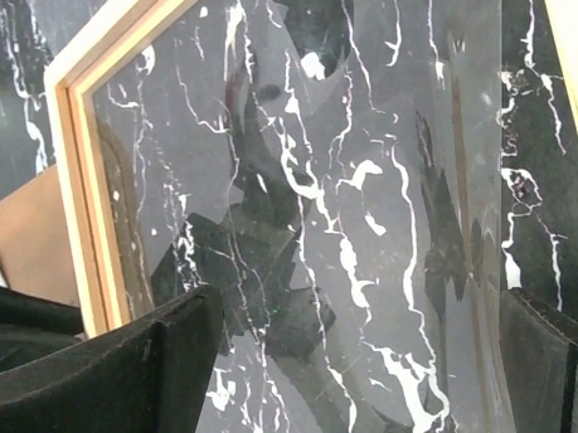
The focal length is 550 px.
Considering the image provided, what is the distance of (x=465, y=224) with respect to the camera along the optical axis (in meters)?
0.179

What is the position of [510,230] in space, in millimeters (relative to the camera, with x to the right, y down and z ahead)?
(71, 5, 167)

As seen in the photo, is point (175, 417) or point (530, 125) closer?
point (175, 417)

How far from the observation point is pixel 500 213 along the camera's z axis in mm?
169

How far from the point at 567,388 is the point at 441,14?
0.138 m

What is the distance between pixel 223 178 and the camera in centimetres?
28.1

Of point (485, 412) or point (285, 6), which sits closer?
point (485, 412)

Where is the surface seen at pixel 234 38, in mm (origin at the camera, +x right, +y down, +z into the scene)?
(-24, -84, 269)

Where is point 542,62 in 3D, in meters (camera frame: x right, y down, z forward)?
(0.077, -0.047, 0.157)

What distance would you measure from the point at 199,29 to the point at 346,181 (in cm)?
12.6

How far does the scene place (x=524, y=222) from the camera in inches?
6.42

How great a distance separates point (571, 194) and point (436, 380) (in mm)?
83

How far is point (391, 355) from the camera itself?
0.206m

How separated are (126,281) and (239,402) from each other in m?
0.123

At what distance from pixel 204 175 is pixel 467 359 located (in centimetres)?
16.8

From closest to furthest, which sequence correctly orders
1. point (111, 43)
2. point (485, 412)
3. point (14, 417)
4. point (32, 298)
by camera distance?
point (14, 417)
point (485, 412)
point (111, 43)
point (32, 298)

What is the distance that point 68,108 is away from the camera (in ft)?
1.252

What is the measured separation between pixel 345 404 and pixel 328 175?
96 mm

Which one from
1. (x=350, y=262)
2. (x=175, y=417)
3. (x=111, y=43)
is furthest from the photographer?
(x=111, y=43)

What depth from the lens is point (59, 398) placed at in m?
0.080

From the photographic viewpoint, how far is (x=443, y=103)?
0.184 m

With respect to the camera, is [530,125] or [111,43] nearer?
[530,125]

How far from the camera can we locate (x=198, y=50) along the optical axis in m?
0.292
